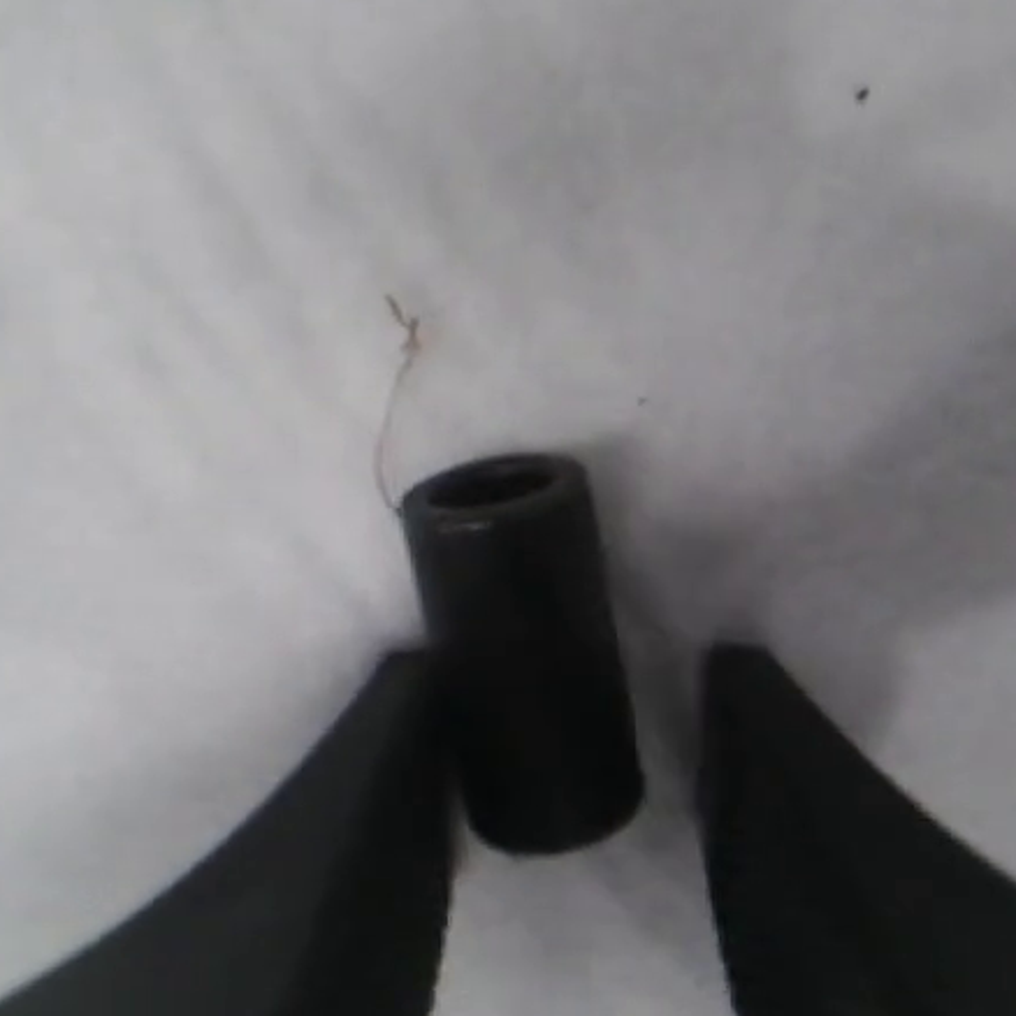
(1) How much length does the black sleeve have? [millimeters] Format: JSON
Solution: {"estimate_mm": 37}
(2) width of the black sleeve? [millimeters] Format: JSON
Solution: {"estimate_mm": 16}
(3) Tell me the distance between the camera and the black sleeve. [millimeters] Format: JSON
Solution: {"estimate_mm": 99}
